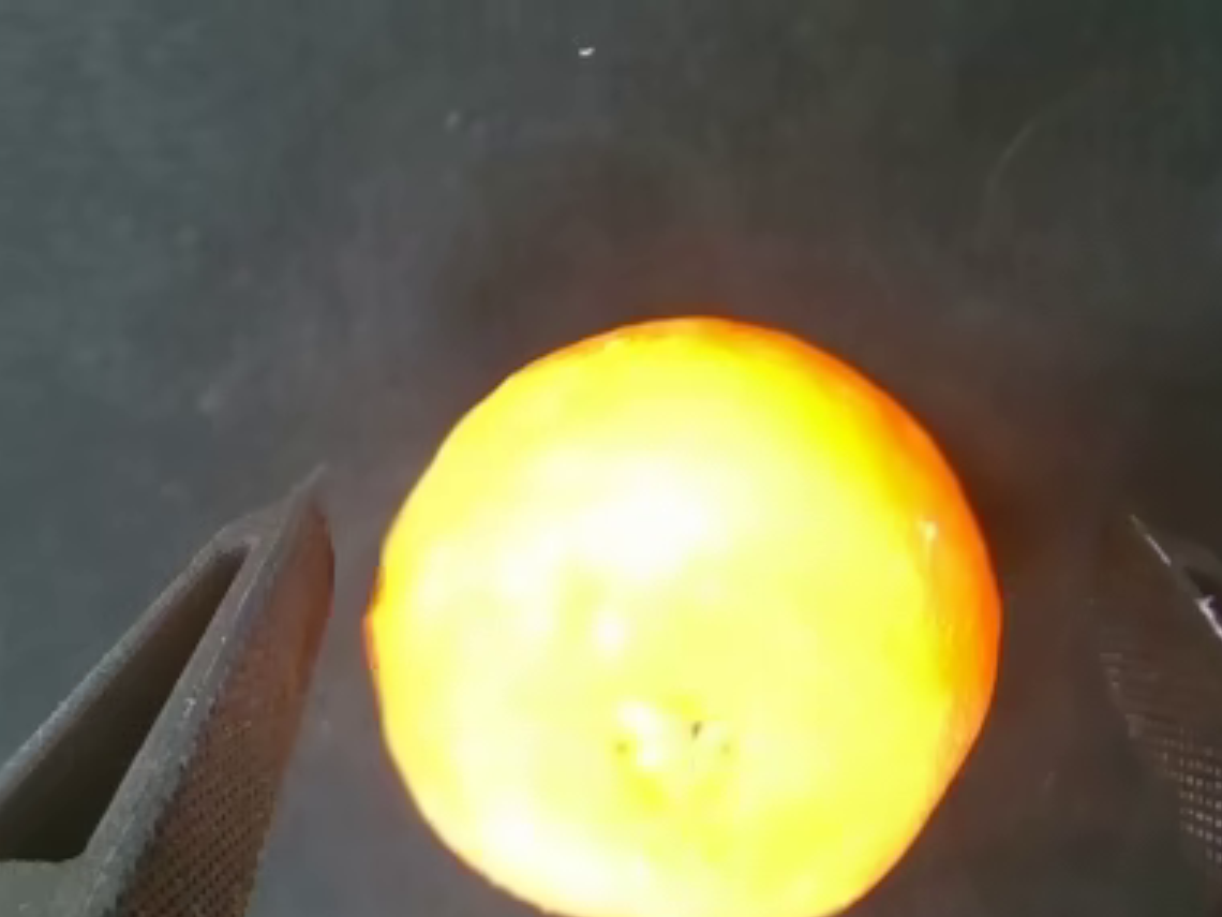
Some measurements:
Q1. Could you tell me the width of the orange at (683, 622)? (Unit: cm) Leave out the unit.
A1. 6.5

